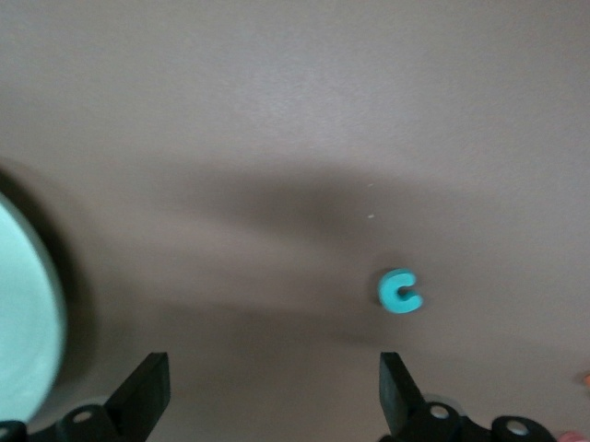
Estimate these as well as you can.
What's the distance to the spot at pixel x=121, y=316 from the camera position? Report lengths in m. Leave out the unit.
0.224

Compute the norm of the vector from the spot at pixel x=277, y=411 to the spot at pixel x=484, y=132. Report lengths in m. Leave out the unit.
0.212

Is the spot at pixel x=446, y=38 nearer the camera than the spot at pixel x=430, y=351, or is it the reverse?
spot at pixel x=446, y=38

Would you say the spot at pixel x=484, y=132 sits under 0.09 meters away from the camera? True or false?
false

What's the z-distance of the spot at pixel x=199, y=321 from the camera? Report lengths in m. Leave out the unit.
0.223

